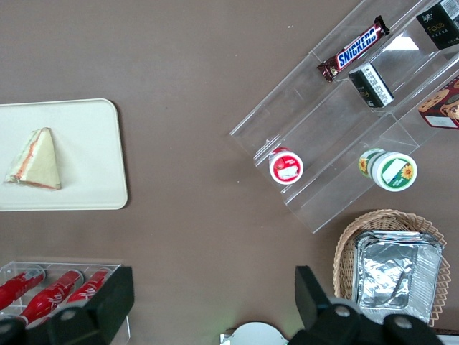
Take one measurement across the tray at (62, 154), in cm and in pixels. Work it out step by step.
Real size: about 25.1 cm
Edge pixels: (62, 101), (63, 209)
Size in the image = sqrt((63 - 62)^2 + (209 - 101)^2) = 108 px
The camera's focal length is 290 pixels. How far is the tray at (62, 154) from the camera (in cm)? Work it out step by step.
Depth = focal length * real size / size in the image = 290 * 25.1 / 108 = 67.4 cm
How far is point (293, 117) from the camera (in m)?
0.593
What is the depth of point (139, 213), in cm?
67.0
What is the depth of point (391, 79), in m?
0.547
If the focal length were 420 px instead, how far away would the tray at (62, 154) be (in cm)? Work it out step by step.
Depth = focal length * real size / size in the image = 420 * 25.1 / 108 = 97.6 cm
